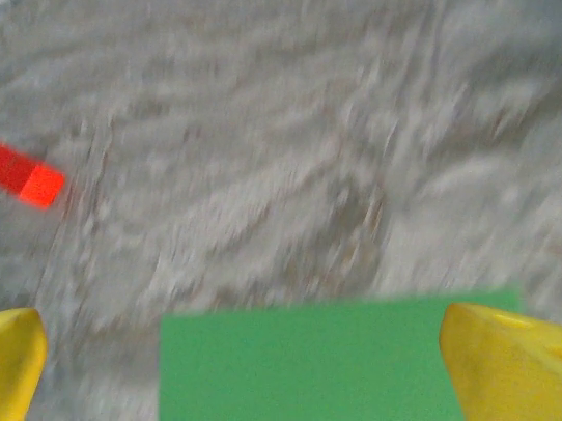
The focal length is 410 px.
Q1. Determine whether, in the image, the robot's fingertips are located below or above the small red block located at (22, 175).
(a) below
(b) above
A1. a

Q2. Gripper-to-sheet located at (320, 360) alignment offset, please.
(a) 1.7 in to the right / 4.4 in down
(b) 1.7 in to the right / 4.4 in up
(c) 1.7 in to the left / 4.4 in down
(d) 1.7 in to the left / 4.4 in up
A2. a

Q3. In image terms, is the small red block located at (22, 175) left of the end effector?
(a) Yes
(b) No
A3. a

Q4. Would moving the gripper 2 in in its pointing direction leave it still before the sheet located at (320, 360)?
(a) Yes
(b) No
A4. a

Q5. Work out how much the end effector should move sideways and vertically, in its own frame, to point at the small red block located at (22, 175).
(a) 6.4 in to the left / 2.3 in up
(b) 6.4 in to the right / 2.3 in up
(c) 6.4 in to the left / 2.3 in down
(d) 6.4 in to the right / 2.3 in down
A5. c

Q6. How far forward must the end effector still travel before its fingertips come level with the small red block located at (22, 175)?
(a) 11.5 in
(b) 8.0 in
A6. b

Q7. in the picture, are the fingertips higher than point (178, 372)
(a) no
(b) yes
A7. b

